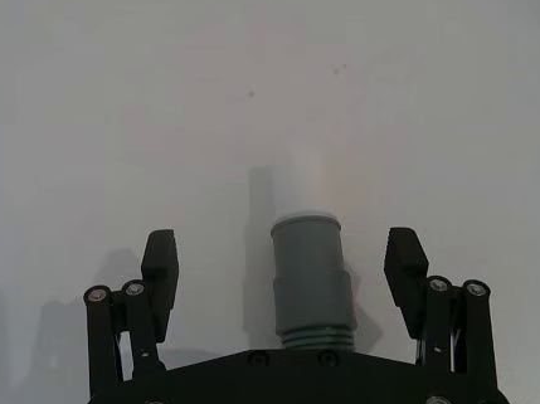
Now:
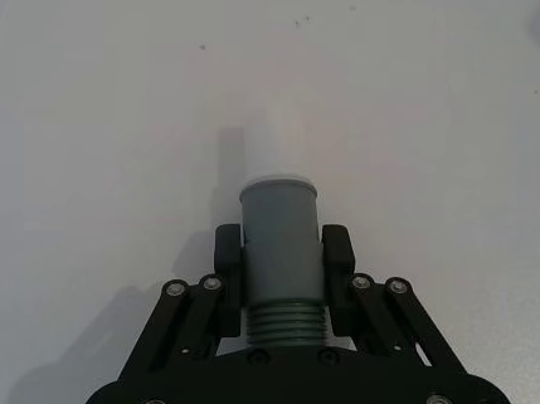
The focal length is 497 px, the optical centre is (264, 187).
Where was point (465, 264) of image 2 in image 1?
[498, 294]
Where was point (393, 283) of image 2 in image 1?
moved
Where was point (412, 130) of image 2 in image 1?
[445, 168]
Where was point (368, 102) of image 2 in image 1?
[403, 142]
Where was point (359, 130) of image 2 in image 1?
[395, 168]
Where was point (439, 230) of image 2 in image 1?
[473, 262]
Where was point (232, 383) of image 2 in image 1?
on the gripper
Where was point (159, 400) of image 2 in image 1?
on the gripper
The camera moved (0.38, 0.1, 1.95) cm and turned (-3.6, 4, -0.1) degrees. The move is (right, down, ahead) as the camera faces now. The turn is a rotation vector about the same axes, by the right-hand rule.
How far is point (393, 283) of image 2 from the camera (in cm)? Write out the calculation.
Same point in image 1: it moved, so can't triangulate
Depth: about 15.1 cm
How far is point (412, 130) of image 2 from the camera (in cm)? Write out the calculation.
Same point in image 1: (445, 168)
Lens distortion: small
With the camera's turn undone = (445, 168) rotated by (3.6, -4, 0.1) degrees = (407, 138)
Parallax in y = 138 - 130 = 8 px, too small to triangulate
Depth: about 20.4 cm
